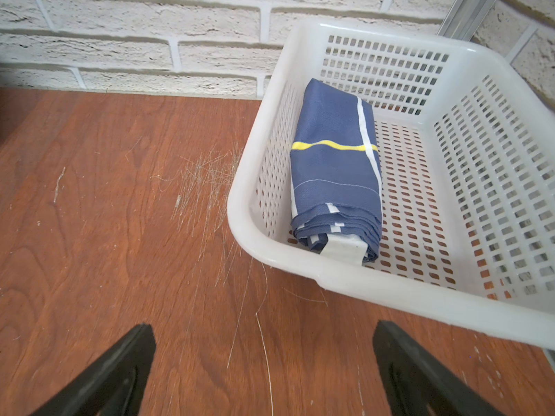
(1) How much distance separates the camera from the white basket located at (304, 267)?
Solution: 13 centimeters
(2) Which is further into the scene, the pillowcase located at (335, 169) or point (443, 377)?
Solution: The pillowcase located at (335, 169)
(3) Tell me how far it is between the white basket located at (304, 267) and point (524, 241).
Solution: 22 centimeters
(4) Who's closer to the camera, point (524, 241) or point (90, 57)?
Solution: Point (524, 241)
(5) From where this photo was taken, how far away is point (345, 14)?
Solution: 35 centimeters
